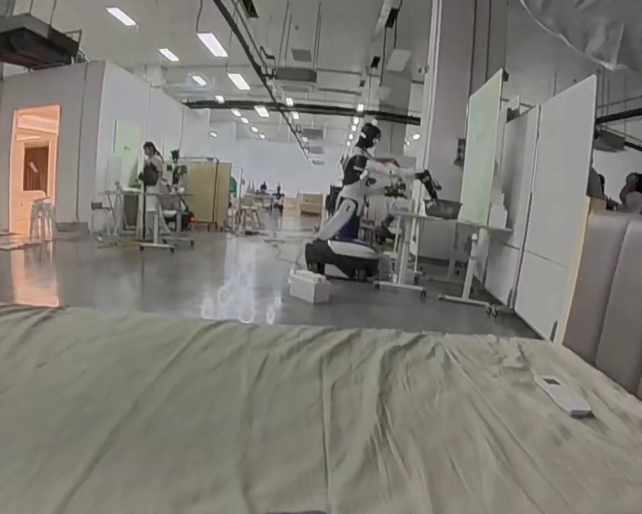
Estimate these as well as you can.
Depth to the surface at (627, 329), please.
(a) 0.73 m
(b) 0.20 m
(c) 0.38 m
(a)
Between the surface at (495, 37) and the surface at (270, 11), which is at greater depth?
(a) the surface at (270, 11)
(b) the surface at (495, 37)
(a)
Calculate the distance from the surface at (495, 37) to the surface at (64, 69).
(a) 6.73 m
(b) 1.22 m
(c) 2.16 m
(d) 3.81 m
(a)
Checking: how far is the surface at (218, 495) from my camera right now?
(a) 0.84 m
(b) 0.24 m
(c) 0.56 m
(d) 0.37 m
(d)
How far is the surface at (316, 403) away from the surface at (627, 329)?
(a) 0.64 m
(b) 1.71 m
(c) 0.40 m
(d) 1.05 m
(a)
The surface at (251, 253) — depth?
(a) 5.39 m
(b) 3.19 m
(a)
